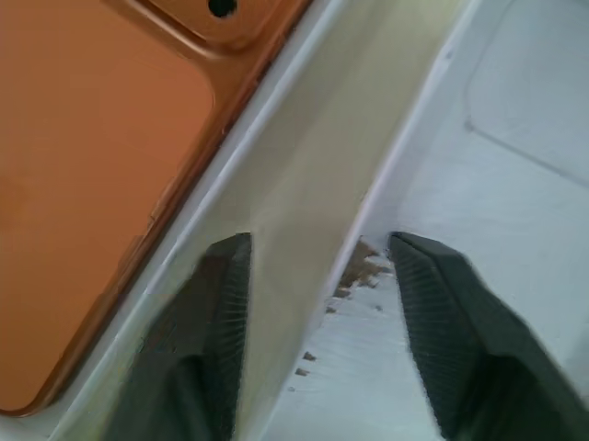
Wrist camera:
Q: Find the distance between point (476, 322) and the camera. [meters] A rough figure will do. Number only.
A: 0.06
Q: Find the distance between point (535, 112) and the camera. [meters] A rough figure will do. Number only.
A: 0.11
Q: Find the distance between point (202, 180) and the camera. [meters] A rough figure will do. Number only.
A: 0.09
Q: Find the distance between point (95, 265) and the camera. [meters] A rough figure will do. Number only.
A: 0.08
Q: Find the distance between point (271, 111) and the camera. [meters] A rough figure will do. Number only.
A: 0.10
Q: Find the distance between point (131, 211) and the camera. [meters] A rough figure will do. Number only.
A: 0.08
